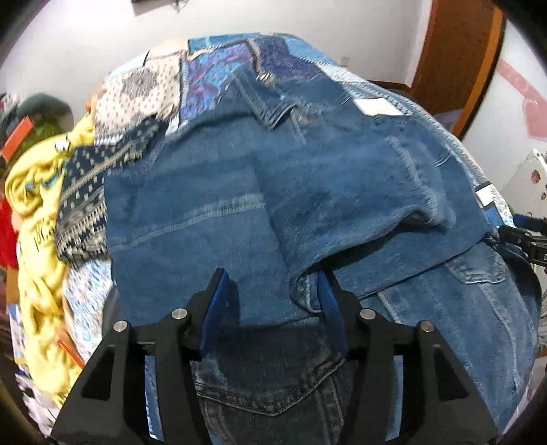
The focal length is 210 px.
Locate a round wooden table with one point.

I'd need a view that shows the round wooden table, and this one doesn't.

Is the spot at (254, 212) at less than 13 inches from the camera? Answer yes or no.

yes

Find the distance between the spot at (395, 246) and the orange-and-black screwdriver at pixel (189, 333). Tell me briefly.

I can't spot any orange-and-black screwdriver.

Could you estimate how far the spot at (124, 87) is from the camera? Tell me briefly.

The scene depth at the spot at (124, 87) is 13.4 inches.

